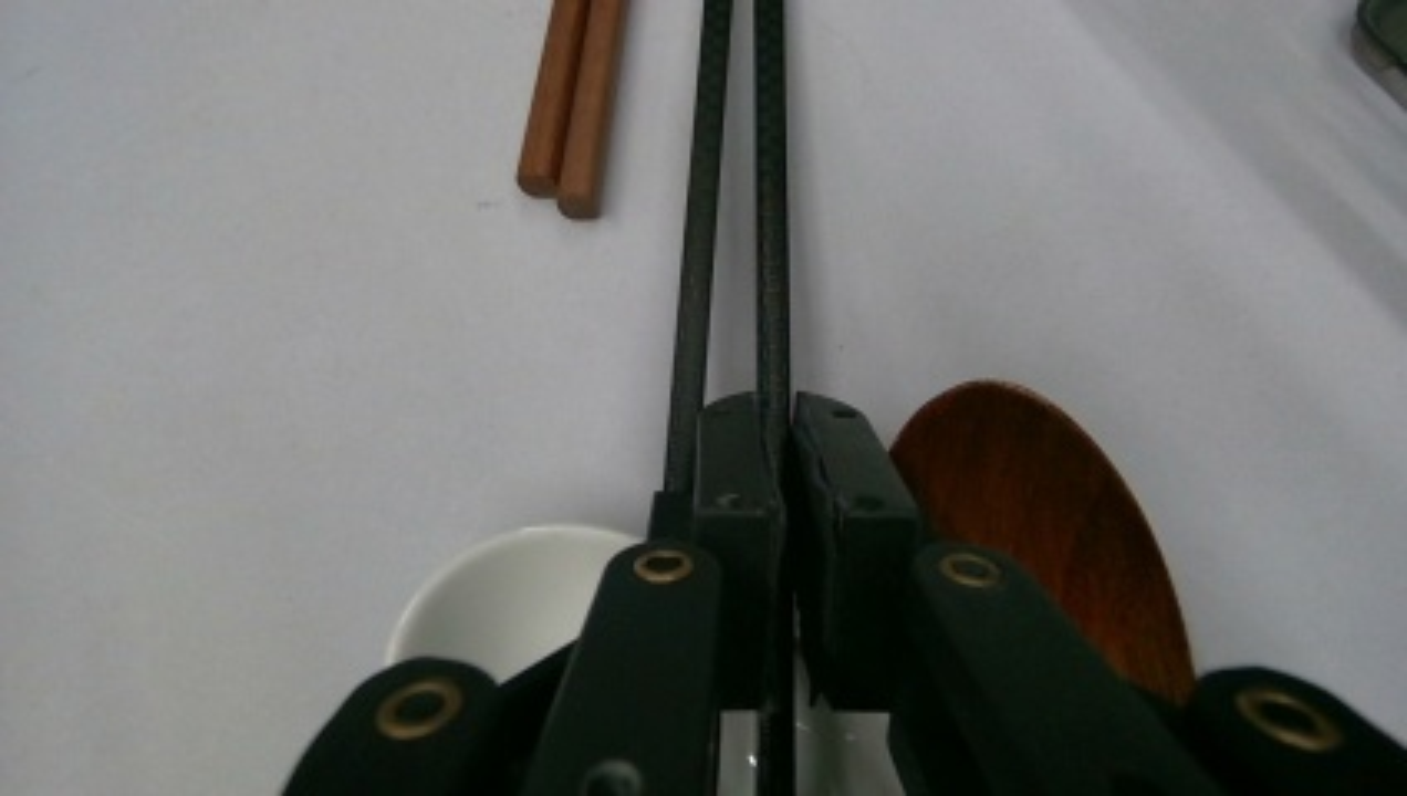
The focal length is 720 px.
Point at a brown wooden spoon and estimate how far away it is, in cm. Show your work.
Location: (1040, 499)
Opposite edges: (921, 409), (1180, 611)
Span in the image = sqrt((1180 - 921)**2 + (611 - 409)**2) = 328 px
True span ~ 4.2 cm
Distance from the camera = focal length * true span / span in the image = 720 * 4.2 / 328 = 9.2 cm
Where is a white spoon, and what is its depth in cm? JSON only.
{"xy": [499, 611], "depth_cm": 9.8}
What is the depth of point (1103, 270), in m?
0.124
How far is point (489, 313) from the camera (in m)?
0.130
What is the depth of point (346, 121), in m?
0.148
